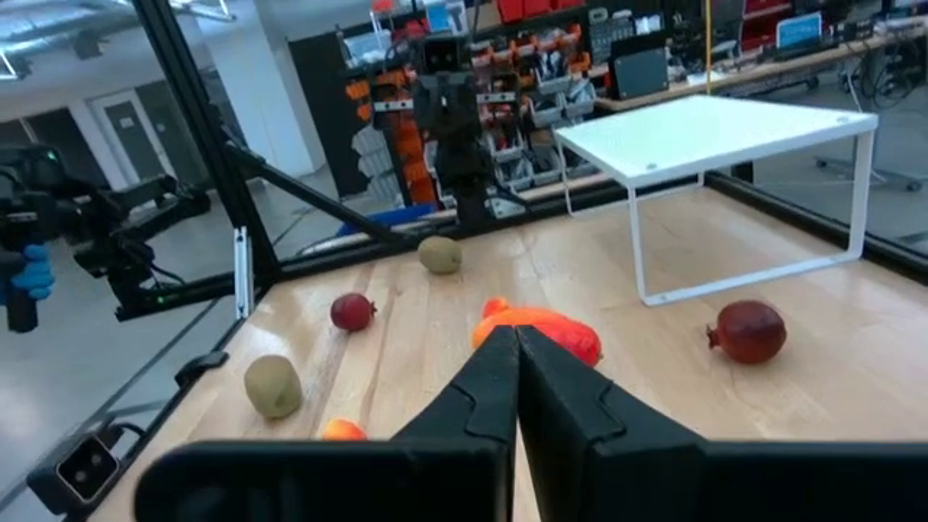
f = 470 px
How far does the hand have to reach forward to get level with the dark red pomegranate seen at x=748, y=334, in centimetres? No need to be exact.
21 centimetres

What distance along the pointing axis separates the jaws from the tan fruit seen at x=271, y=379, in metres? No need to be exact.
0.27 metres

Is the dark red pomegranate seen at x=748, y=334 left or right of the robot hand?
Right

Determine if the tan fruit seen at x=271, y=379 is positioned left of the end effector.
Yes

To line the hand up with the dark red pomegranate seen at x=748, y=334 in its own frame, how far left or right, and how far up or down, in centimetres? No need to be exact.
Right: 20 centimetres and down: 11 centimetres

